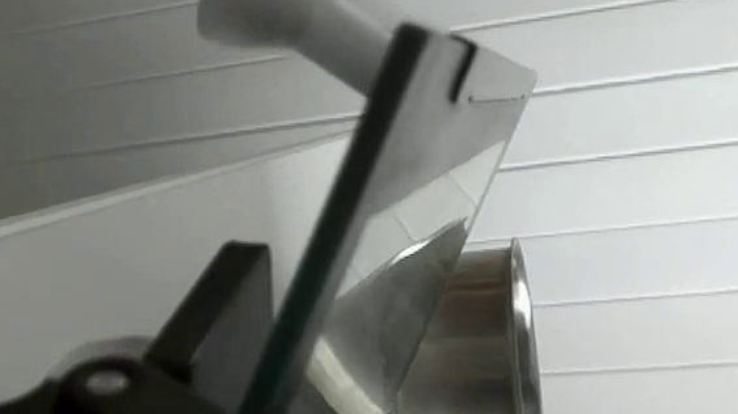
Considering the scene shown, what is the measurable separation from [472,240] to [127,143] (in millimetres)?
446

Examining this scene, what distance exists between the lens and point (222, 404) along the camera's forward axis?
107mm

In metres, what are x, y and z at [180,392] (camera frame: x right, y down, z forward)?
(-0.021, 0.021, 0.108)

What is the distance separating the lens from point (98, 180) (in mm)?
1212

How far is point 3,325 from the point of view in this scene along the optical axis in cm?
21.6

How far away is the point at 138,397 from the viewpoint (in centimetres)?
11.0

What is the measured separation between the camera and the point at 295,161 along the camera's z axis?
43.9 cm

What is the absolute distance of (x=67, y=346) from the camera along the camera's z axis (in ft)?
0.792

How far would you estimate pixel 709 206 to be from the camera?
3.563 feet

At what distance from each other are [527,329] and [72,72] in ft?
2.574

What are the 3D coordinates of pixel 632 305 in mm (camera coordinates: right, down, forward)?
(300, 112, 1123)

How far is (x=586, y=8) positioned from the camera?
1069 mm

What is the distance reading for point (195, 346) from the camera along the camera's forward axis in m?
0.118

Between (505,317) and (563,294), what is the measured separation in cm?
61.8

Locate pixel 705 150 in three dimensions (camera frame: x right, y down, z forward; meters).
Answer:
(0.371, -0.064, 1.075)

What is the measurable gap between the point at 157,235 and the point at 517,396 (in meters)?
0.290
